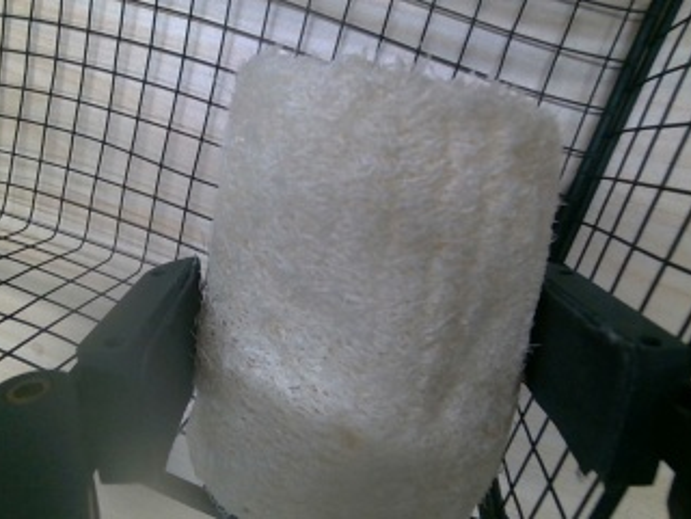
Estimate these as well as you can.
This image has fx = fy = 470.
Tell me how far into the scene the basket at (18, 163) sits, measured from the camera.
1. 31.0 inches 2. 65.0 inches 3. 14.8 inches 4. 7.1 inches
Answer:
4
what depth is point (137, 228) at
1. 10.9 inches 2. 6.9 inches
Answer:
2
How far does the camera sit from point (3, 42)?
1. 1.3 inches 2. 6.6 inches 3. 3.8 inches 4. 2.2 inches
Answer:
2
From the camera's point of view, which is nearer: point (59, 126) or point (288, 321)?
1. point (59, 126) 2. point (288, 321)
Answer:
2
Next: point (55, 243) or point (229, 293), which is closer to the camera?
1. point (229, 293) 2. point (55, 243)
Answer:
1
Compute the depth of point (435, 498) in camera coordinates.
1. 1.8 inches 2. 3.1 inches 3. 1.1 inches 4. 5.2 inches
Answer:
2
